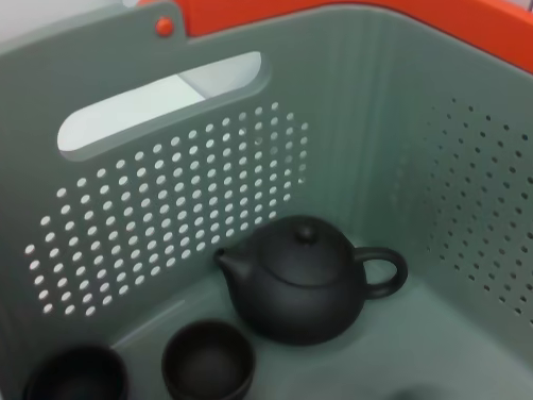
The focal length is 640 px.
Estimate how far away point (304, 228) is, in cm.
36.9
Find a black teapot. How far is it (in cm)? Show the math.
Location: (299, 287)
Opposite edges: (239, 313), (361, 248)
Size in the image = sqrt((361 - 239)**2 + (313 - 248)**2) = 138 px
Physical size ~ 8.0 cm
Depth = focal length * physical size / size in the image = 640 * 8.0 / 138 = 37.1 cm
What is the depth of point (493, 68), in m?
0.310
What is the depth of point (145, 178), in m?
0.328
